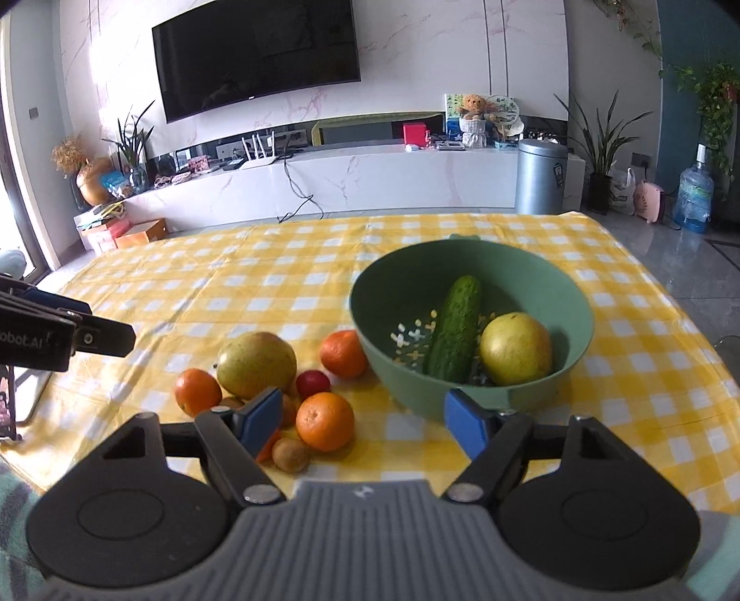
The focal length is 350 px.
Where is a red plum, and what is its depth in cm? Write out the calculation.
Pixel: (313, 383)
Edges: (296, 388), (328, 377)
Apparent span = sqrt((328 - 296)^2 + (388 - 377)^2) = 34 px
Physical span ≈ 2.8 cm
Depth = focal length * physical span / apparent span = 350 * 2.8 / 34 = 28.8 cm
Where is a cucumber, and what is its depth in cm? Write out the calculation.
Pixel: (456, 328)
Edges: (436, 322), (478, 333)
Apparent span = sqrt((478 - 436)^2 + (333 - 322)^2) = 43 px
Physical span ≈ 3.8 cm
Depth = focal length * physical span / apparent span = 350 * 3.8 / 43 = 30.9 cm
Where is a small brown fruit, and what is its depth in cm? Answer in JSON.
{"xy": [290, 456], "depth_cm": 22.3}
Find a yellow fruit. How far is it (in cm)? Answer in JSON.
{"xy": [516, 349], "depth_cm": 24.6}
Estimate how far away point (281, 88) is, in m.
1.53
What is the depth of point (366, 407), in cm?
27.8
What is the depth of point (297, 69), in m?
1.46
